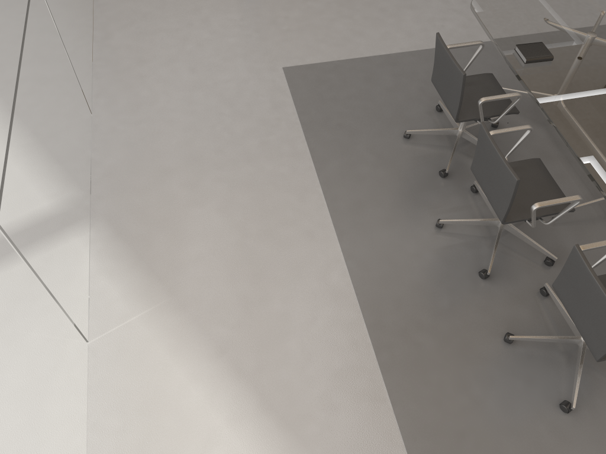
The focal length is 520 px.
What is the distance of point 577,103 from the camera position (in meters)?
3.01

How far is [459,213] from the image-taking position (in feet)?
11.3

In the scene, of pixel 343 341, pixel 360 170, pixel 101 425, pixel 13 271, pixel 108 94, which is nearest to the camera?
pixel 13 271

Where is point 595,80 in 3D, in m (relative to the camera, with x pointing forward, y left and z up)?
(3.14, -1.75, 0.88)

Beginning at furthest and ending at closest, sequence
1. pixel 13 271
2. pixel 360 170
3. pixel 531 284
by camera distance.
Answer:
1. pixel 360 170
2. pixel 531 284
3. pixel 13 271

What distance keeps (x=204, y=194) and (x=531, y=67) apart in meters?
2.21

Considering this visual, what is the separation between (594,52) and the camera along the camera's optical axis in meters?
3.30

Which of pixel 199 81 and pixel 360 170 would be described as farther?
pixel 199 81

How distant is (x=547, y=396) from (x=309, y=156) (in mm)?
2096

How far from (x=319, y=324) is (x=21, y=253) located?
1.55 metres

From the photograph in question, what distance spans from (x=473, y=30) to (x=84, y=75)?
3.29 meters

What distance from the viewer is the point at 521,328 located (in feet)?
9.69

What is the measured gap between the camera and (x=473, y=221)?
328cm

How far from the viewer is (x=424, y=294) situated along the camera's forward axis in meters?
3.08

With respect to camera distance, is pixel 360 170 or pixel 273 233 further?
pixel 360 170

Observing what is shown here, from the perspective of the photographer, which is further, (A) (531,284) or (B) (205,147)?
(B) (205,147)

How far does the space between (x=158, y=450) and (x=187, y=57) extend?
311cm

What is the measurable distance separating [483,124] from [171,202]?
1.98 meters

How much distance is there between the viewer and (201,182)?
11.7 ft

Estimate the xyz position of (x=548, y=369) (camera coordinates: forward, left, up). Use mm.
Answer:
(2815, -1316, -767)

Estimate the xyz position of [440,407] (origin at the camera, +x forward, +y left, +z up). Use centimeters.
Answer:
(269, -70, -93)

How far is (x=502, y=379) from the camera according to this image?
2.78 meters

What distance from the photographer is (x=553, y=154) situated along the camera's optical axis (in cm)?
377
